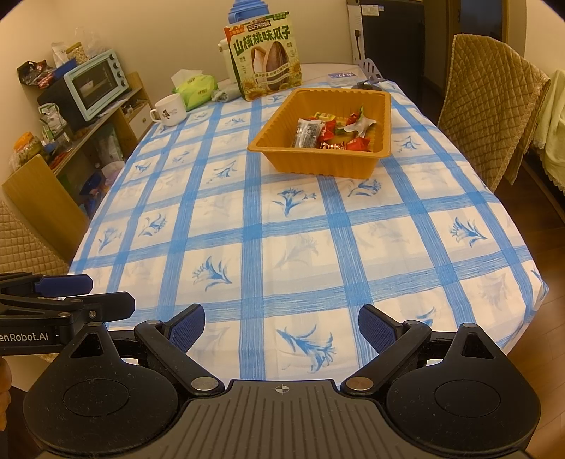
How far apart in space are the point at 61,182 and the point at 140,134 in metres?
0.528

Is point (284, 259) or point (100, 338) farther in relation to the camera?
point (284, 259)

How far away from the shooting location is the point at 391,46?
0.824 metres

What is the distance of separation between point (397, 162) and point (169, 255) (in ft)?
1.319

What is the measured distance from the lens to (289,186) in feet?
1.357

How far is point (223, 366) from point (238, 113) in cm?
62.3

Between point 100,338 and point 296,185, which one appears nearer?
point 100,338

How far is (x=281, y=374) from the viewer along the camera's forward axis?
0.245m

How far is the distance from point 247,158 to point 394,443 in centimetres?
50.5

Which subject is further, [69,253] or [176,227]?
[69,253]

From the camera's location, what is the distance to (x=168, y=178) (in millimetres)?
510

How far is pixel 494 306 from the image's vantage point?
0.767 feet

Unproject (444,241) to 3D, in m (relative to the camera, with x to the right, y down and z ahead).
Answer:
(0.214, -0.004, 0.303)

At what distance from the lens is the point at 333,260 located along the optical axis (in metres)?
0.318

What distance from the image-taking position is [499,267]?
0.853 feet

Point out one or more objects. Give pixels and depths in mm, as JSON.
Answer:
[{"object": "snack tray", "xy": [318, 162], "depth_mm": 389}, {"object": "white tablecloth", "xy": [318, 247], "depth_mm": 334}, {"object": "sunflower-seed bag", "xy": [266, 60], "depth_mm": 612}, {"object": "table", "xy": [247, 247], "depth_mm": 354}, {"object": "toaster oven", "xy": [96, 83], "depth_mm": 945}]

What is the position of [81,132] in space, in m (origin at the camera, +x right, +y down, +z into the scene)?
(-0.919, -0.511, 0.871)

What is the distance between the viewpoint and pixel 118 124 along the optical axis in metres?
1.097
